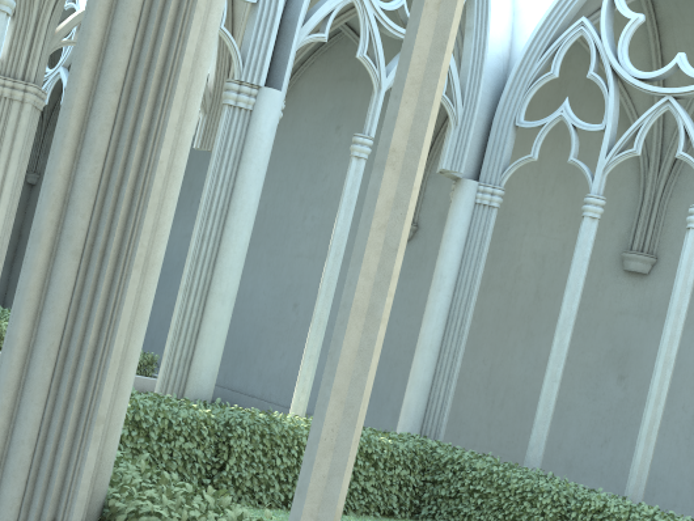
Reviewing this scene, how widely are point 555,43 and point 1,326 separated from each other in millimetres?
8242

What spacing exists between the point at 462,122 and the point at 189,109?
29.6 ft

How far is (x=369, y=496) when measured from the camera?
12.2 metres

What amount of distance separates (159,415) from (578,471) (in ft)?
30.2

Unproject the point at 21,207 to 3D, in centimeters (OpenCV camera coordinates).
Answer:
(-829, -136, 2922)

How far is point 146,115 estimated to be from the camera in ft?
16.1

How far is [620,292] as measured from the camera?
57.9 feet

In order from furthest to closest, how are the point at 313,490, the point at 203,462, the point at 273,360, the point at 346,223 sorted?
the point at 273,360 > the point at 346,223 > the point at 203,462 > the point at 313,490

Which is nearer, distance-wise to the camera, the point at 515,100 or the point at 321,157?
the point at 515,100

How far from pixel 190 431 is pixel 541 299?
30.8ft

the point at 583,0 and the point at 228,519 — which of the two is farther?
the point at 583,0

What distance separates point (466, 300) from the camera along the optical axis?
561 inches

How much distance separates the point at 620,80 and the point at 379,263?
1457 centimetres

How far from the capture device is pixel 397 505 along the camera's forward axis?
1247cm

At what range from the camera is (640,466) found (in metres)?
12.3

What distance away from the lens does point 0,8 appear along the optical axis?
31.3 feet

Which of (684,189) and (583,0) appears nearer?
(583,0)

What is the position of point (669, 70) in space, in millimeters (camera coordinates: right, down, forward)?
(3533, -2085, 13100)

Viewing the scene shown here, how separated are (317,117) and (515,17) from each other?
7899 millimetres

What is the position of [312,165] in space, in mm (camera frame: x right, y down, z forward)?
(-681, -1839, 22634)

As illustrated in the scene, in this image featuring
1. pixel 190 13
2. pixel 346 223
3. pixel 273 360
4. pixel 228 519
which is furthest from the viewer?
pixel 273 360

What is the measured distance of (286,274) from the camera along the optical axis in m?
22.5

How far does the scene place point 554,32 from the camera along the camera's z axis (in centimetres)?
1422
